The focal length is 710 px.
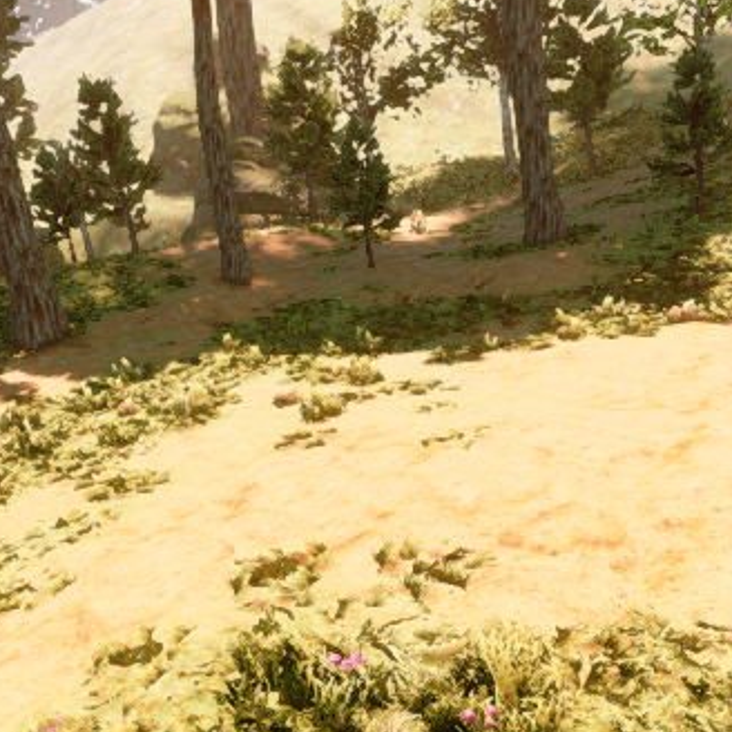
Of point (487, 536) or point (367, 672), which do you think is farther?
point (487, 536)

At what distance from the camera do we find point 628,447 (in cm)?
668

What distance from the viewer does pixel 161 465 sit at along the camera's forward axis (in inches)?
340

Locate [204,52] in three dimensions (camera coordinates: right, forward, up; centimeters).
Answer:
(-403, 1754, 752)

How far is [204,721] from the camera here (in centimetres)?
353

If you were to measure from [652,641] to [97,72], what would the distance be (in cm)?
7002

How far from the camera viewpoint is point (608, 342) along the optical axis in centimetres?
1244

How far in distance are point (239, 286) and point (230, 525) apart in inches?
493

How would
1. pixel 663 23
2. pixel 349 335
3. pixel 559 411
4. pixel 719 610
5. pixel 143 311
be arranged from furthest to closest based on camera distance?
pixel 663 23
pixel 143 311
pixel 349 335
pixel 559 411
pixel 719 610

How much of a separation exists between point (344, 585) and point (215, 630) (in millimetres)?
929

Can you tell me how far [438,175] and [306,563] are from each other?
33142 millimetres

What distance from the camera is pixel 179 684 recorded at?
395 cm

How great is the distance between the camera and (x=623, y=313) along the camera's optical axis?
1387 centimetres

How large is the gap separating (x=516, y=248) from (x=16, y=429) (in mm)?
13968

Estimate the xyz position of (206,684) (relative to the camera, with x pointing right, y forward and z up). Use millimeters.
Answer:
(-906, 3808, -1803)

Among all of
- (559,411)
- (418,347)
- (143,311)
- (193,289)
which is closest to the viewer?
(559,411)

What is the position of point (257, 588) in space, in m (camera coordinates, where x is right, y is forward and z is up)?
(-0.79, 4.97, -1.61)

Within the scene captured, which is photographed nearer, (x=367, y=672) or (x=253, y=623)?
(x=367, y=672)

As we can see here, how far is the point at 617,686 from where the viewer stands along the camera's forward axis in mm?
3503

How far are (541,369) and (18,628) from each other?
847 cm

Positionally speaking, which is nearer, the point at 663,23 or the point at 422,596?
the point at 422,596

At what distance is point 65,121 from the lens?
188 feet

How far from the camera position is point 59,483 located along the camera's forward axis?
8.61m
